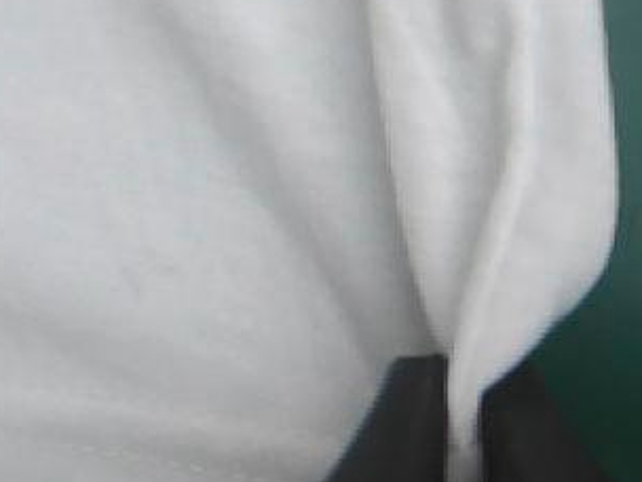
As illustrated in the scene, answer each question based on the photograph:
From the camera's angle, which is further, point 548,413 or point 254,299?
point 254,299

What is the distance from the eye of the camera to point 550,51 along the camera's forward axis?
132 mm

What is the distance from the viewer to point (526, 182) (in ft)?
0.431

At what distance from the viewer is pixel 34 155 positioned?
14.8cm

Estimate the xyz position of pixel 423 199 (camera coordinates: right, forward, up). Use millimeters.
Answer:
(13, 133, 5)

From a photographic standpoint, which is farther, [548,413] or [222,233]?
[222,233]

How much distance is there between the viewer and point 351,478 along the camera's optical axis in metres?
0.093

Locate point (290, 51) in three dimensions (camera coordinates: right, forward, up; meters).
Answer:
(-0.004, 0.139, 0.025)

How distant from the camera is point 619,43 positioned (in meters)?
0.137

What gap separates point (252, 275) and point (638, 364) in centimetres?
5.4

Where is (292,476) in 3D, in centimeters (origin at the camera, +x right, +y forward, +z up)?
(-0.4, 14.5, -3.2)

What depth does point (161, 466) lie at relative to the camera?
0.488 feet

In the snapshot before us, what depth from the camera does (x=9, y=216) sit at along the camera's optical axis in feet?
0.485

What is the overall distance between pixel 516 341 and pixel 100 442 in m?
0.060

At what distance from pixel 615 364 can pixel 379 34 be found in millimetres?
55

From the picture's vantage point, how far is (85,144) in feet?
0.481

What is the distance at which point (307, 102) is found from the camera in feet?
0.456

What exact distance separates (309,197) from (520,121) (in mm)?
30

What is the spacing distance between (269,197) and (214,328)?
19mm
